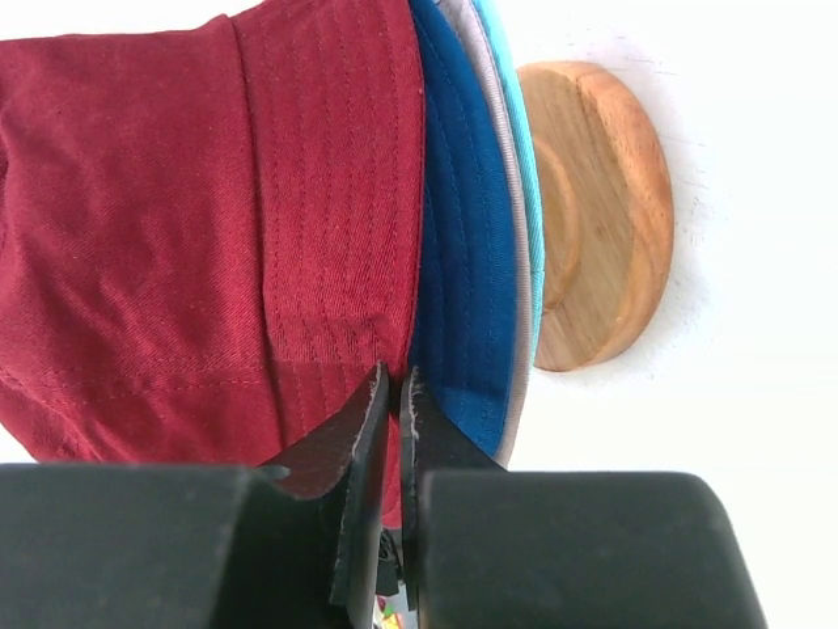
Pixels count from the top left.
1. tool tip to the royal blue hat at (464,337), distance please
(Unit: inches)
Looks like 1.0 in.
